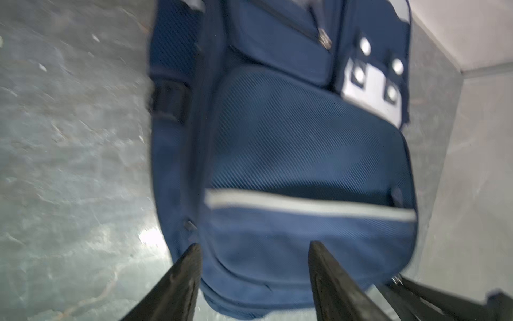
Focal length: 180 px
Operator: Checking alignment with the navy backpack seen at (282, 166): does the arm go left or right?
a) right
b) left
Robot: a
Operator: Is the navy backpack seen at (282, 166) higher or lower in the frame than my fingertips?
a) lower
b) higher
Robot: b
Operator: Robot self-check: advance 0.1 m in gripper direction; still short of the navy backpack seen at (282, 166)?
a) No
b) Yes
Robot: a
